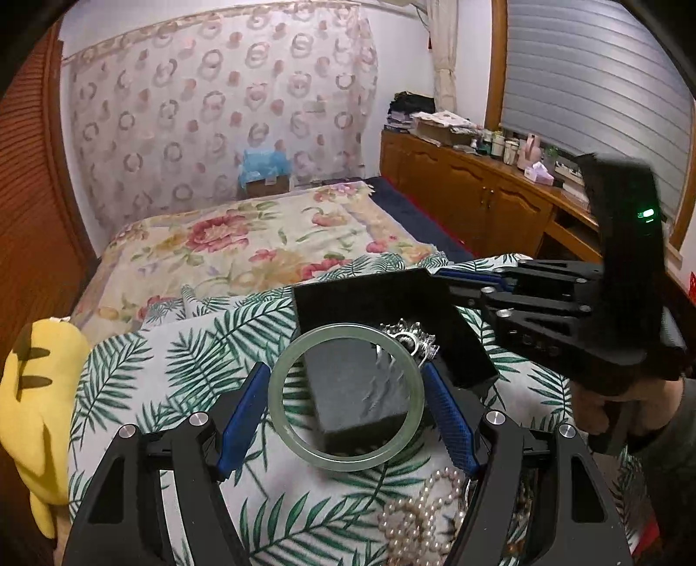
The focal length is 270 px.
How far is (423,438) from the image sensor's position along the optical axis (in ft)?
0.59

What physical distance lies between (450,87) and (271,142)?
1.42 m

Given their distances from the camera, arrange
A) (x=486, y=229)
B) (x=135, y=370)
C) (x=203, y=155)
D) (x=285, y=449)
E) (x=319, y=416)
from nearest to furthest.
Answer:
(x=319, y=416) → (x=285, y=449) → (x=135, y=370) → (x=486, y=229) → (x=203, y=155)

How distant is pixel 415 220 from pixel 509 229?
57.8cm

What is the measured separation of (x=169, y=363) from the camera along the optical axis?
21.5 cm

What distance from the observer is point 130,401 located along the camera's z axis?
0.18 m

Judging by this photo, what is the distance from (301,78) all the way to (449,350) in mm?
2017

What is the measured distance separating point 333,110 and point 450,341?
201.4cm

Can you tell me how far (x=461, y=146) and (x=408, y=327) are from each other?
63.68 inches

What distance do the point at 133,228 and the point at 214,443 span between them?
4.390ft

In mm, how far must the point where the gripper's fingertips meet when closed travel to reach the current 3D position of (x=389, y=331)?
117

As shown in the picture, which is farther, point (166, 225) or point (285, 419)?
point (166, 225)

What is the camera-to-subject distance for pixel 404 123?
1.72m

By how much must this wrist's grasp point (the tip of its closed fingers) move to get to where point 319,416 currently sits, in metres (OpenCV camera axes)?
(-0.016, 0.036, 0.016)

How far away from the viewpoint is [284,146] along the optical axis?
67.10 inches

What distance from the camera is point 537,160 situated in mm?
1094

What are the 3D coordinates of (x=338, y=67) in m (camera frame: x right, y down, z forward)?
(-0.066, -1.660, 1.416)

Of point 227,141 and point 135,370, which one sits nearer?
point 135,370

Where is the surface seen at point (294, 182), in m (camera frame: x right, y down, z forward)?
(-0.410, -0.872, 1.897)

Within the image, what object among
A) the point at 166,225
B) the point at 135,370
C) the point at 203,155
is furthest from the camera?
the point at 203,155

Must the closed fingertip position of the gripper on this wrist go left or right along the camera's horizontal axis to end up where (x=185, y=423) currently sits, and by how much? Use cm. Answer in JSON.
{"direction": "left", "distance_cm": 5.2}

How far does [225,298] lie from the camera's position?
0.67 metres

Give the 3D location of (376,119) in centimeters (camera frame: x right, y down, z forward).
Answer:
(23.8, -143.7, 183.3)

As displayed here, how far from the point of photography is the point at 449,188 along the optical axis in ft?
4.92

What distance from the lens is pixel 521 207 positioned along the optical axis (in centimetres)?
108.0

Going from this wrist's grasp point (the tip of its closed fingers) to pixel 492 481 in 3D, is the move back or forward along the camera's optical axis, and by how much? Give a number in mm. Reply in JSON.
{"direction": "back", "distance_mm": 83}

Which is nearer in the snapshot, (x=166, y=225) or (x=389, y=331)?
(x=389, y=331)
